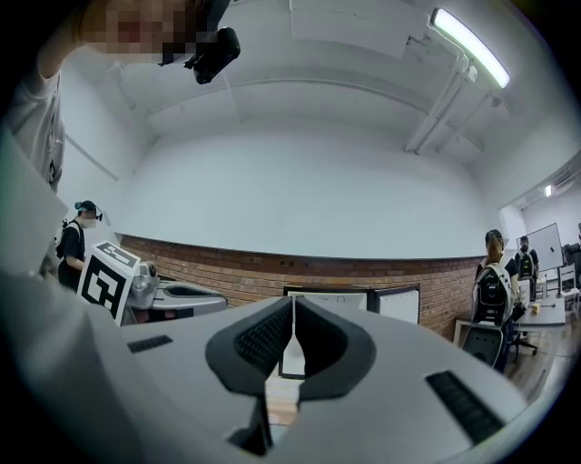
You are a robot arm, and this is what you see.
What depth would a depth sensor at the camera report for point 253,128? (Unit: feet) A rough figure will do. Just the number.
4
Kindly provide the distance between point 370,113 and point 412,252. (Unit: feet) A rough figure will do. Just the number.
5
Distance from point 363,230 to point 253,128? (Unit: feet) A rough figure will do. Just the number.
5
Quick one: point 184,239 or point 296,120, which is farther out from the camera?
point 296,120
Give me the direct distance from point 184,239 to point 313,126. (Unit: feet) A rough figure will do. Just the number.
6
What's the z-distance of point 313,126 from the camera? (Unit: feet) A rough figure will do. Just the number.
4
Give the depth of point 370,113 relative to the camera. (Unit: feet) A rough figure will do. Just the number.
4
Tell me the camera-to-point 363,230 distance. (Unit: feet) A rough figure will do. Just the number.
3
